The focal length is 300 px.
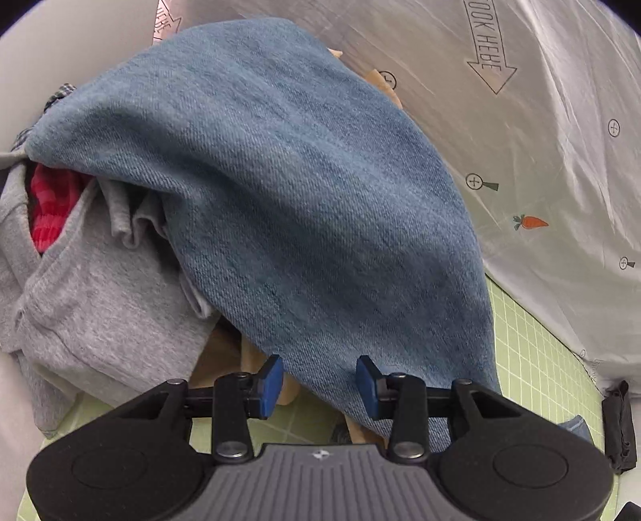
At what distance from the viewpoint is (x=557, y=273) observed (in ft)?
1.514

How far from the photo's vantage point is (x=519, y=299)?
1.617 ft

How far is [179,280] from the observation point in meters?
0.143

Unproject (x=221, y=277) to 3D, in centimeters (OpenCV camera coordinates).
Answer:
(-4.3, -0.6, 13.0)

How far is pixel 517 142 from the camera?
30.2 centimetres

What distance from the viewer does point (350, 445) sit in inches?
2.47

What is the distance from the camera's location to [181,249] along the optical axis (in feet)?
0.411

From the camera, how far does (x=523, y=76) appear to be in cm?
23.2

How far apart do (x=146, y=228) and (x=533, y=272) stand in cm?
60.8

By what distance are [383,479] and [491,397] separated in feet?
0.166

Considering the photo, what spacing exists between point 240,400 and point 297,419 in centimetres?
15.9

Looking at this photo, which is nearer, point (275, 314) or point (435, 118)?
point (275, 314)

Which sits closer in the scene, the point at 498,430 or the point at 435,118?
the point at 498,430

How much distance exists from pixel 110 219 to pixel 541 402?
0.600m

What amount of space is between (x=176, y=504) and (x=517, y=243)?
55.8 cm

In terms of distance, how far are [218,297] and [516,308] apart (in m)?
0.545

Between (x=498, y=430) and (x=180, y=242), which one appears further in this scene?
(x=180, y=242)

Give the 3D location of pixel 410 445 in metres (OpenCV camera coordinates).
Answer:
(0.021, 0.036, 0.062)

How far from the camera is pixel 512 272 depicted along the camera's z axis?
0.488m

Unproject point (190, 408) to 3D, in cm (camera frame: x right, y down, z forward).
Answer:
(-4.2, 3.9, 8.8)

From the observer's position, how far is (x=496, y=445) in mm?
55

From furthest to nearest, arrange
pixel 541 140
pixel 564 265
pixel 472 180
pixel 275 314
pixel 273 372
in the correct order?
pixel 564 265
pixel 472 180
pixel 541 140
pixel 275 314
pixel 273 372

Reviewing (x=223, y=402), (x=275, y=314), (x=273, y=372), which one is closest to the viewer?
(x=223, y=402)
